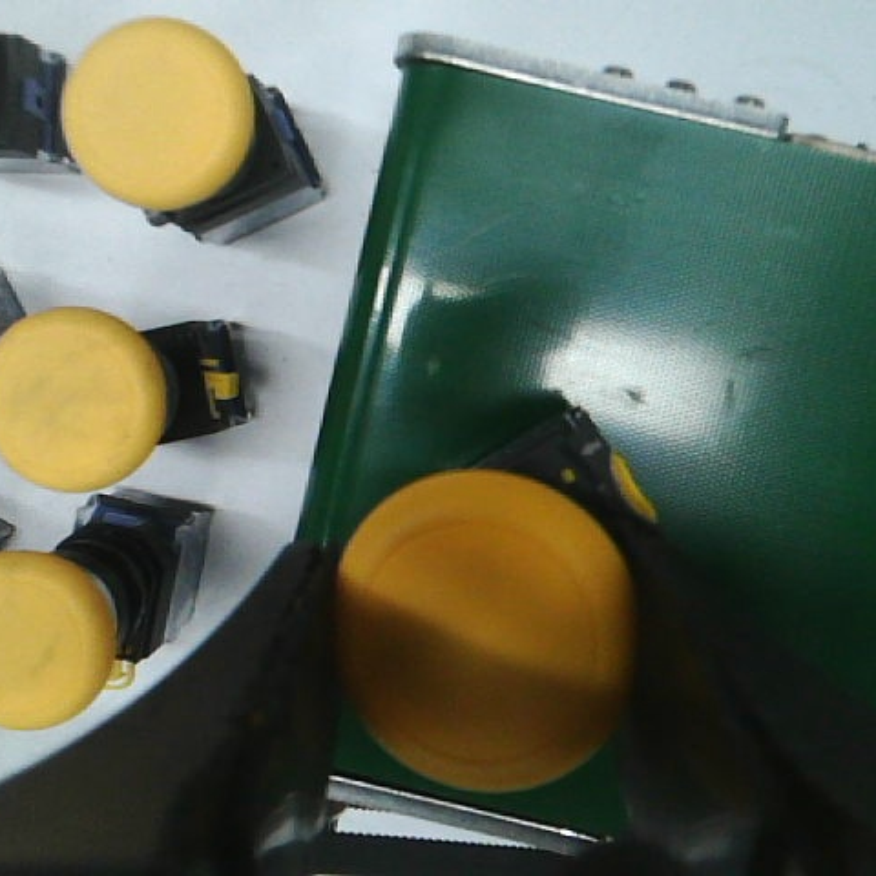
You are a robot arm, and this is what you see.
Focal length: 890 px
Give me the width of the yellow button @ [484, 630], please.

3.6 cm

Tell me which of the yellow button @ [484, 630] and the green belt @ [802, 365] sits nearer to the lens.

The yellow button

